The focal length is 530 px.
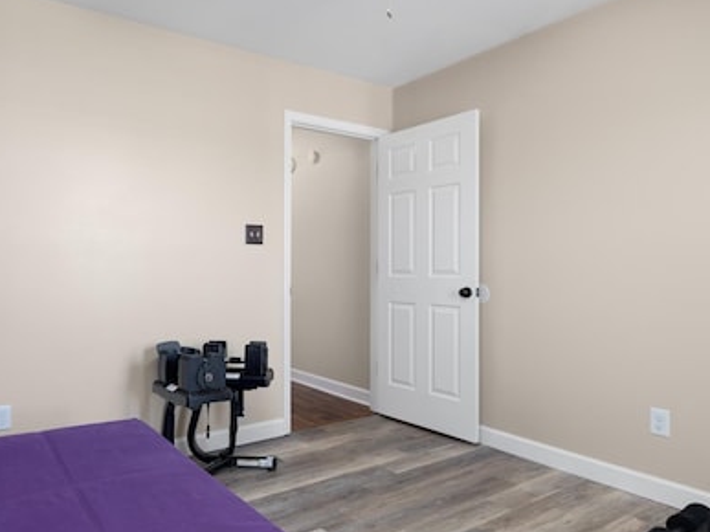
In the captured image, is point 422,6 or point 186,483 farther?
point 422,6

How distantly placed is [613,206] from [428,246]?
3.73 feet

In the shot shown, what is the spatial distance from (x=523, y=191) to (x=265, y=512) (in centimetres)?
236

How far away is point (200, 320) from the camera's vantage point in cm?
314

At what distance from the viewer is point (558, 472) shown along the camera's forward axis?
10.2 feet

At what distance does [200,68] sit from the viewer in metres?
3.17

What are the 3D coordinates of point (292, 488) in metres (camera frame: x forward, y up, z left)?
(2.67, -1.15, 0.33)

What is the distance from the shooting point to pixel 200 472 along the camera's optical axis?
148cm

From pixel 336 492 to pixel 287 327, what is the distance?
1.20 metres

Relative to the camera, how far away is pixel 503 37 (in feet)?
11.1

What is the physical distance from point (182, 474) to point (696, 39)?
2930 millimetres

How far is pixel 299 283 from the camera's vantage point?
17.3ft

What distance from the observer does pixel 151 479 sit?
1387 millimetres

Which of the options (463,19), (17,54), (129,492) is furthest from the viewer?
(463,19)

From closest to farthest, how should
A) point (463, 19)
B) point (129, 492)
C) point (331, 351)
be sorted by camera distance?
point (129, 492)
point (463, 19)
point (331, 351)

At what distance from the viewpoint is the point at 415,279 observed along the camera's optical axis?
3.82m

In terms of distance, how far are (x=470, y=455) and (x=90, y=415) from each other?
2.24 metres

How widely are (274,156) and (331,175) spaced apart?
1.44 metres

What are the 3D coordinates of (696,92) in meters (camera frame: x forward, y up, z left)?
(2.73, 0.80, -1.56)

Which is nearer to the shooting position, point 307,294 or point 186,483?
point 186,483

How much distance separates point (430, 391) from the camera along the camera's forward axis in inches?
146

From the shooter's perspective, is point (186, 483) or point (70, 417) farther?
point (70, 417)

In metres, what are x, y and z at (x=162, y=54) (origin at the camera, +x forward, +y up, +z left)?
(3.01, 1.23, 1.13)
